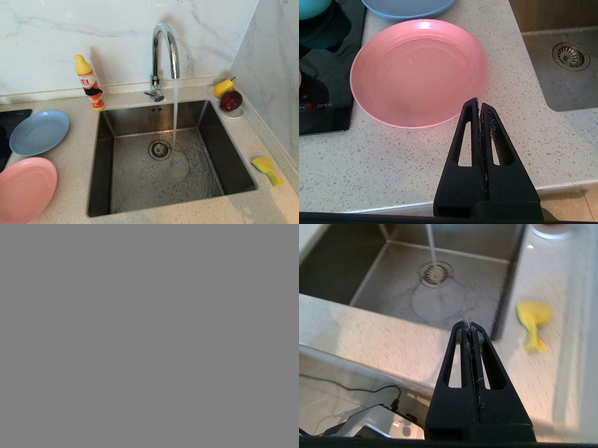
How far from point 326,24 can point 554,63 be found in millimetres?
572

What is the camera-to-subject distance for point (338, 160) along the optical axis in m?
0.277

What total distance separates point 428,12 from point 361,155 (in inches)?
10.71

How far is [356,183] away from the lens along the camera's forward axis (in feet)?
0.858

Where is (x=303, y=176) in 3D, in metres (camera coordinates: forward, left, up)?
(0.270, 0.188, -0.085)

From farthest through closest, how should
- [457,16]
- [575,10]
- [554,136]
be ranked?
1. [575,10]
2. [457,16]
3. [554,136]

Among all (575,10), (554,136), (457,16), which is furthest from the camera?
(575,10)

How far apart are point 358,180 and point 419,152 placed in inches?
3.30

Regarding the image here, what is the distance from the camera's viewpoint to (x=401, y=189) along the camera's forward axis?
25.4 centimetres

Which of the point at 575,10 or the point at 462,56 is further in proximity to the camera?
the point at 575,10

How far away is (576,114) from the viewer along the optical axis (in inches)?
11.24

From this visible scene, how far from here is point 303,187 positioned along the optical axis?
0.863 feet

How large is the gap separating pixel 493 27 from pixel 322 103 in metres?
0.318

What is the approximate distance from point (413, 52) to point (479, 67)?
0.125 meters

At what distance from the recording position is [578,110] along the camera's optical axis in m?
0.288

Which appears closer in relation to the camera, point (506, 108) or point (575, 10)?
point (506, 108)

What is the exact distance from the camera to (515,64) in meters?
0.331

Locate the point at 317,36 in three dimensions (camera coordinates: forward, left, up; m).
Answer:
(0.388, 0.243, 0.142)

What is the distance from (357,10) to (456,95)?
28.8 cm

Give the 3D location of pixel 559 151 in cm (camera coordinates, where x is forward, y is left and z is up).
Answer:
(26.3, -14.9, -5.4)

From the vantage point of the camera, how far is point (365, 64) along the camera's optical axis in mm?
331

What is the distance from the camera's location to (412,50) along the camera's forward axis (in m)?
0.360

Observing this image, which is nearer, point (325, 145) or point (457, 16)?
point (325, 145)
